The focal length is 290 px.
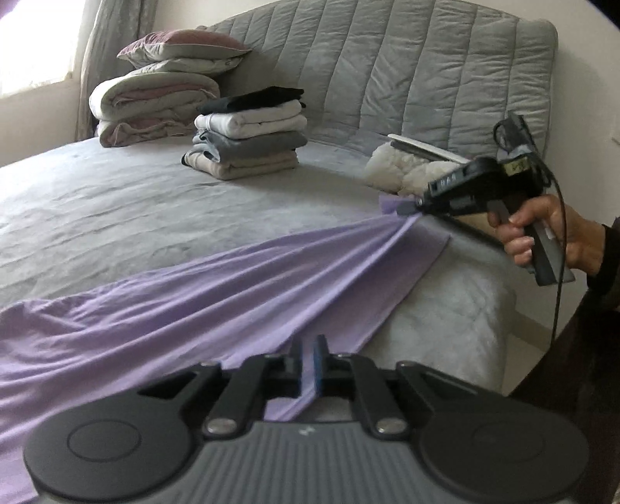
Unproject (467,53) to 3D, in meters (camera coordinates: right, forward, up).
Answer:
(0.442, 0.532, 0.604)

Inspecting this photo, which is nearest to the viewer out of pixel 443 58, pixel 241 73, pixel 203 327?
pixel 203 327

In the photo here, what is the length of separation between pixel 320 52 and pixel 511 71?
626 millimetres

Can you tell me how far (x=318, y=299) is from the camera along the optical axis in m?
0.226

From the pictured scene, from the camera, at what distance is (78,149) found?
2.646 feet

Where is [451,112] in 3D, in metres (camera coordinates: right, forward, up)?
(0.377, 0.604, 0.418)

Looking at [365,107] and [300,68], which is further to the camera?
[300,68]

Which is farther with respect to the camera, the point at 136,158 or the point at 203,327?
the point at 136,158

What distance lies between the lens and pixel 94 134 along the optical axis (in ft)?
5.048

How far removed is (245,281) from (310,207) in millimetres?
210

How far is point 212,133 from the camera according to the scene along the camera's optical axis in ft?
1.534

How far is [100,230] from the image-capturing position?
287 mm

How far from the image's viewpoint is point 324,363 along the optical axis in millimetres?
100

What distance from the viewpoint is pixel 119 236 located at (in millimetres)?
281

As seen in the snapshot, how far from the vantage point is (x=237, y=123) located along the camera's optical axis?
446mm

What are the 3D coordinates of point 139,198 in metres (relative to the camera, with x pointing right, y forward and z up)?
(-0.259, 0.386, 0.115)

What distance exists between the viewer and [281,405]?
142mm

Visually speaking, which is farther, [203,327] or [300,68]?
[300,68]

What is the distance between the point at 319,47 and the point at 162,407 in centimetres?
109.8

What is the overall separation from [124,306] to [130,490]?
188 millimetres

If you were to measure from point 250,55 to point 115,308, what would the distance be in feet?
4.049

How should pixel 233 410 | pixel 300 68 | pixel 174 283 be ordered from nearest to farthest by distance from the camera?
pixel 233 410
pixel 174 283
pixel 300 68

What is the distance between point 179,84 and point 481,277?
112.5 cm
